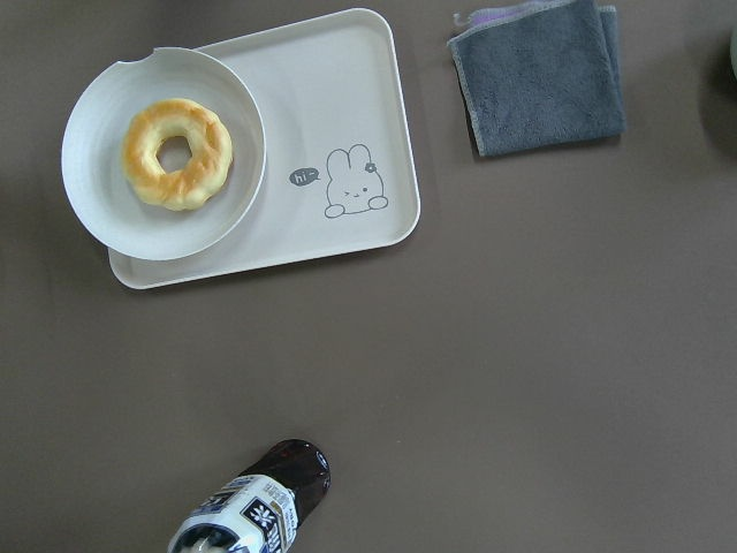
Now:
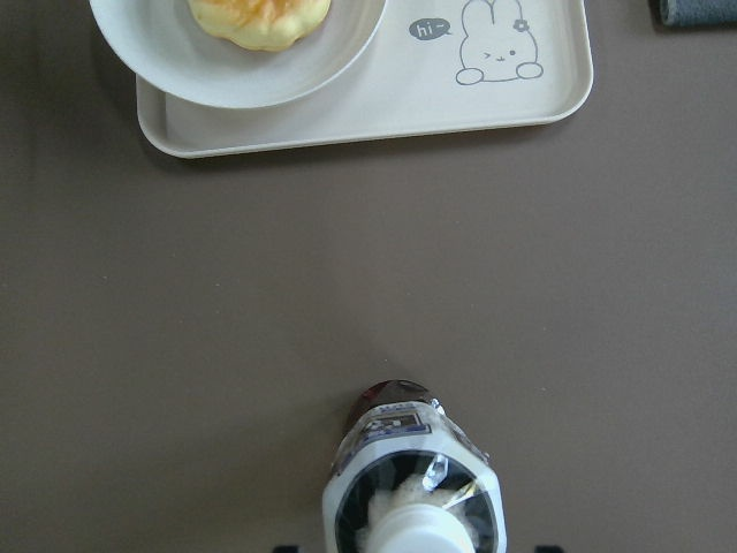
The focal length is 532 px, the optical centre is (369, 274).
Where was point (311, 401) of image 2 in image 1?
[239, 454]
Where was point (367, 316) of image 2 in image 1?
[273, 393]
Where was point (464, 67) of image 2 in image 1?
[330, 204]
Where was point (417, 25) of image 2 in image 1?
[295, 175]
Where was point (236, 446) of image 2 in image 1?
[192, 486]
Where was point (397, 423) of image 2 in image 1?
[218, 500]
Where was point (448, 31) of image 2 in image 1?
[317, 177]
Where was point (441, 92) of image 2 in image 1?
[315, 225]
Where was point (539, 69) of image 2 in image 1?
[385, 201]
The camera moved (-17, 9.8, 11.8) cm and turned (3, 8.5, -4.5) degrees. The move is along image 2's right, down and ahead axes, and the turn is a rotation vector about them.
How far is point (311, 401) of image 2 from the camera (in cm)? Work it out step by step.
Match in image 1: (239, 454)
Lens distortion: small
With the camera's turn undone = (239, 454) rotated by (-3, -8.5, 4.5) degrees = (132, 481)
Shift in x = 132 − 311 = -179 px
Pixels from centre = 132 − 369 = -237 px
Depth = (focal length × move right − pixels from centre × move ahead) / shift = (532 × (-17) − (-237) × 11.8) / (-179) = (-9044 − (-2796.6)) / (-179) = -6247.4 / (-179) = 34.9 cm
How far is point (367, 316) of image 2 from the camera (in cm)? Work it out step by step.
Match in image 1: (273, 393)
Lens distortion: small
With the camera's turn undone = (273, 393) rotated by (-3, -8.5, 4.5) degrees = (176, 417)
Shift in x = 176 − 367 = -191 px
Pixels from centre = 176 − 369 = -193 px
Depth = (focal length × move right − pixels from centre × move ahead) / shift = (532 × (-17) − (-193) × 11.8) / (-191) = (-9044 − (-2277.4)) / (-191) = -6766.6 / (-191) = 35.4 cm
